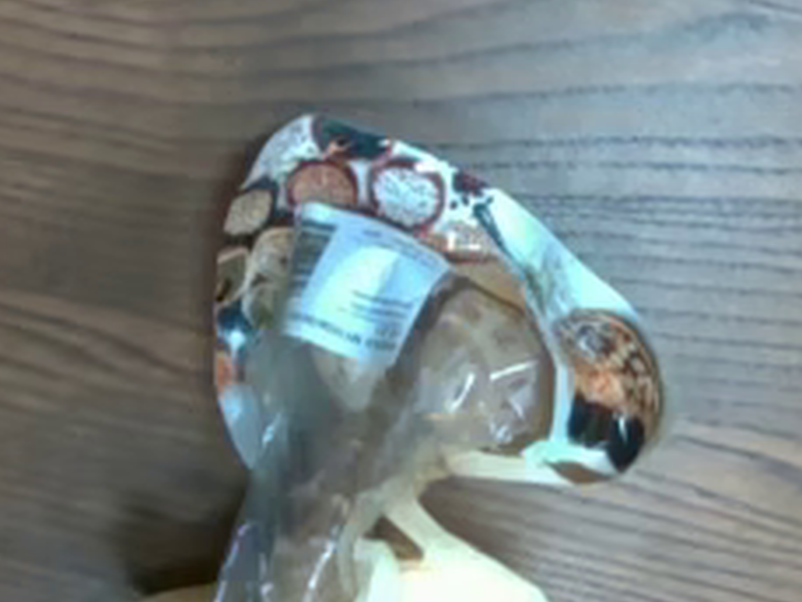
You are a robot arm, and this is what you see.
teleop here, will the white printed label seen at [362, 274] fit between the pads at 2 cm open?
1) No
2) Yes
1
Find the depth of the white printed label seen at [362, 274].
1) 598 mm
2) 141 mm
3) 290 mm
3
